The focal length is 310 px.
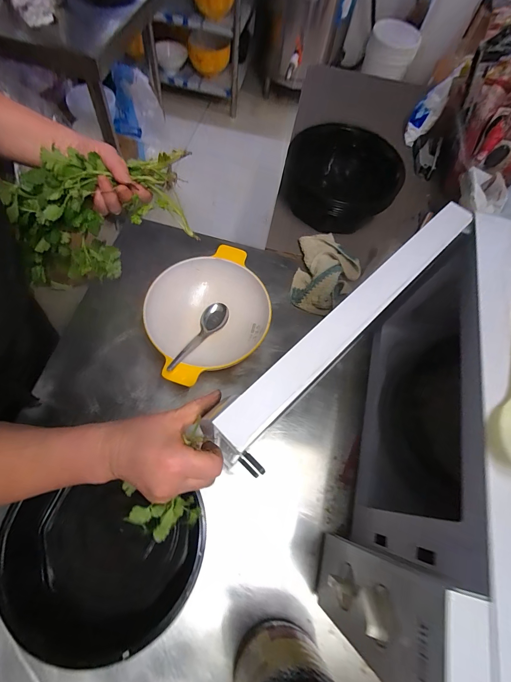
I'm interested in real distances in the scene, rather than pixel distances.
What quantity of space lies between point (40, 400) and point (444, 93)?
1.033 metres

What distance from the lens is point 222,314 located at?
53.2cm

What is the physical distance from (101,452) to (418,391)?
42.1 cm

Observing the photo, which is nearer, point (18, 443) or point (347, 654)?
point (18, 443)

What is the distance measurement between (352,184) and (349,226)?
0.295ft

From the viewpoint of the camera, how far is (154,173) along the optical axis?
411 mm

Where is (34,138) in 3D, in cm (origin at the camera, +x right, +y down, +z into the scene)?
(-27.5, -24.8, 37.8)

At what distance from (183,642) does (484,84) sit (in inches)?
40.52

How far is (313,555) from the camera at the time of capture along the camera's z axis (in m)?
0.411

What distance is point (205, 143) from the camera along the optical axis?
1.763 metres

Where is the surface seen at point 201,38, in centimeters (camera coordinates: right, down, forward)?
(-31.0, -167.6, 177.2)

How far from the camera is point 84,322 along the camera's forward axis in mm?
521

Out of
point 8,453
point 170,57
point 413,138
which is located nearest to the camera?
point 8,453

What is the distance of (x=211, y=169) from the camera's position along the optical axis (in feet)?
5.568

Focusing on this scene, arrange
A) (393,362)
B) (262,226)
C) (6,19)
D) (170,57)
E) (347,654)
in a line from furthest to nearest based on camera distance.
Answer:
(170,57), (262,226), (6,19), (393,362), (347,654)

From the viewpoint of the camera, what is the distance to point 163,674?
1.112 feet

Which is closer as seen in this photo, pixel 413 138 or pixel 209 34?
pixel 413 138

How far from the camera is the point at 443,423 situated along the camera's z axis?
0.415m

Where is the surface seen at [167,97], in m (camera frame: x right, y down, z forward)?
(-0.602, -1.619, 2.108)

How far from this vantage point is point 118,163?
15.34 inches

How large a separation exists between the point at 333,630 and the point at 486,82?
94.0cm

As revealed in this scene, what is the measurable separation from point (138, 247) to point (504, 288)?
0.549 metres

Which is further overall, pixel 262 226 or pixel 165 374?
pixel 262 226
